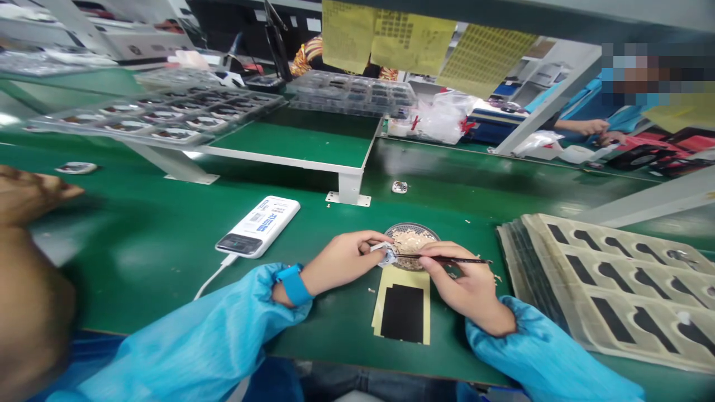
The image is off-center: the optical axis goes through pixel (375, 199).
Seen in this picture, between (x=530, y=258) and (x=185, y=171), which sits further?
(x=185, y=171)

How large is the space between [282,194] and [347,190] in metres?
0.183

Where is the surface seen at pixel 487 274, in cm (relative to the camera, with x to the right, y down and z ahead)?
(13.2, 11.8, 20.5)

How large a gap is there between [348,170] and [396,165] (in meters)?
0.441

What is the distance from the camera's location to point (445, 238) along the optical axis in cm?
37.6

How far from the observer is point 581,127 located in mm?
817

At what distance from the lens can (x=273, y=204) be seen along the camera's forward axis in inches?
13.23

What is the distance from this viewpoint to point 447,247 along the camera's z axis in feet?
0.745

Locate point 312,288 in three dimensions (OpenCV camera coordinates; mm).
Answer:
(-73, 135, 199)

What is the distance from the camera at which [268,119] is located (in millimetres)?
377

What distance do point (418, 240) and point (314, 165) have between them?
26.0cm

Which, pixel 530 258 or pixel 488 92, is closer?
pixel 530 258

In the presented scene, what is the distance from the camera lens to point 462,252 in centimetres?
21.6

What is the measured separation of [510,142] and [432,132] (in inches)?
10.85

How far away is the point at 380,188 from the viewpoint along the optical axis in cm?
45.4

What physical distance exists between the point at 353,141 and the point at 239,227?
284 millimetres

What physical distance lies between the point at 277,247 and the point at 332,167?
0.211 m

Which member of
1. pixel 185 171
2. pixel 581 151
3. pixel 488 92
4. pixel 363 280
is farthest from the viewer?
pixel 581 151

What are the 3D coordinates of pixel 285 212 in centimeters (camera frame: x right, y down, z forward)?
(-17.1, 3.3, 32.9)

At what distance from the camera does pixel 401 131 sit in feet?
2.102

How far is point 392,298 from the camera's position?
10.50 inches

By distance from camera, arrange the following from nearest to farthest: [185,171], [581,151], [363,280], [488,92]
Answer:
1. [363,280]
2. [185,171]
3. [488,92]
4. [581,151]

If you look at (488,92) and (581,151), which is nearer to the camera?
(488,92)
